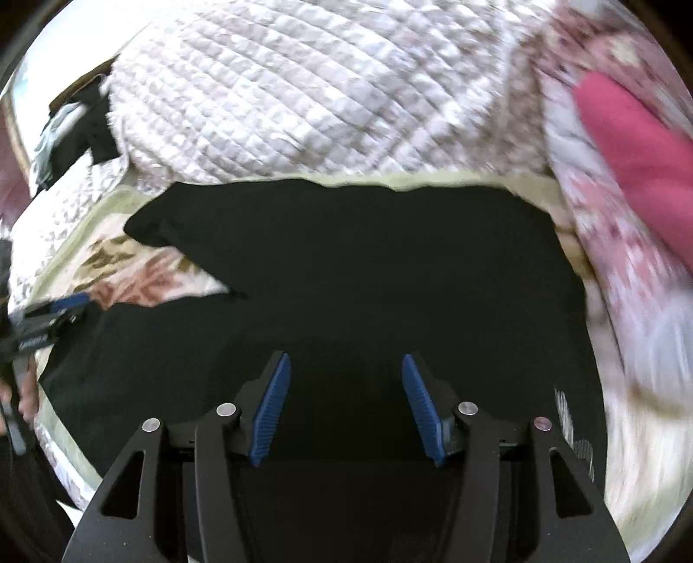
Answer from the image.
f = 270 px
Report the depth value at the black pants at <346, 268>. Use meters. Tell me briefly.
The black pants at <346, 268> sit 0.216 meters from the camera.
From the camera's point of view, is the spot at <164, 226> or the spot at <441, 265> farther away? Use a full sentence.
Of the spot at <441, 265> and the spot at <164, 226>, the more remote from the camera is the spot at <164, 226>.
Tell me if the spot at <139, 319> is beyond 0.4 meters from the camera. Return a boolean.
false
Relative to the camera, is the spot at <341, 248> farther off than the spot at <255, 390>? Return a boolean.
true
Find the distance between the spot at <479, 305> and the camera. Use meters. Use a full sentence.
The distance between the camera and the spot at <479, 305> comes out to 0.168 meters.
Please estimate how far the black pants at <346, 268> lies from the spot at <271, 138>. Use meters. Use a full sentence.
The black pants at <346, 268> and the spot at <271, 138> are 0.302 meters apart.
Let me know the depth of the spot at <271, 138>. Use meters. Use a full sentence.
From where the picture was taken, the spot at <271, 138> is about 0.372 meters away.
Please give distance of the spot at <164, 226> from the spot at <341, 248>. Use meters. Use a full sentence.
From the spot at <164, 226> to the spot at <341, 248> it is 0.267 meters.
